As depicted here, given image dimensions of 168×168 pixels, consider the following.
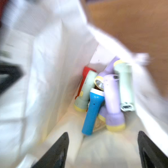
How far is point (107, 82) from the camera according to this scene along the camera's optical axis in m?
0.213

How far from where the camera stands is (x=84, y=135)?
268 millimetres

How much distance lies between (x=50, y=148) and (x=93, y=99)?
178 millimetres

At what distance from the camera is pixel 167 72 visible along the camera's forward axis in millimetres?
230

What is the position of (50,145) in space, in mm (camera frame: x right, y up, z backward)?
(-77, -136, -241)

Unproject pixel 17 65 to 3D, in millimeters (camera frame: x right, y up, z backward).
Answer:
(-79, 21, -131)

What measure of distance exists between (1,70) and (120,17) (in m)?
0.407

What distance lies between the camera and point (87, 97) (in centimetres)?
29.4

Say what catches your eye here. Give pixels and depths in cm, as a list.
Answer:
- red flashlight (86, 73): 31.6 cm
- lilac flashlight (112, 98): 21.0 cm
- pale green flashlight (125, 84): 20.9 cm
- blue flashlight (93, 110): 25.1 cm

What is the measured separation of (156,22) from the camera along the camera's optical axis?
274 mm

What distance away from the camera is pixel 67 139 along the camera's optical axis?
101mm

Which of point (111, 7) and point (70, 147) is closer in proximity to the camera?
point (70, 147)

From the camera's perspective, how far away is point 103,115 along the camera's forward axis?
0.243 metres

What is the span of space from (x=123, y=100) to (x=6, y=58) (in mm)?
206

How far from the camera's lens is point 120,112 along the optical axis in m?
0.211

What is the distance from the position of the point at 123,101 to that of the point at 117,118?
0.039 metres

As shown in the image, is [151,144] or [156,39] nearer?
[151,144]
